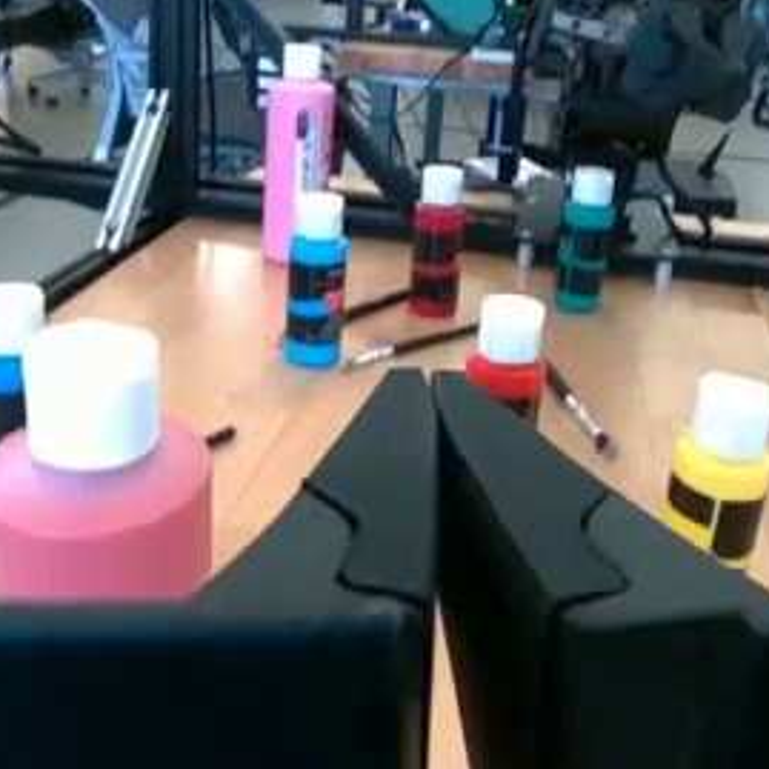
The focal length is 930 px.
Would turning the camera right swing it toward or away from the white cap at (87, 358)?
away from

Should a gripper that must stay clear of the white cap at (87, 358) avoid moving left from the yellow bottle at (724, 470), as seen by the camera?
yes

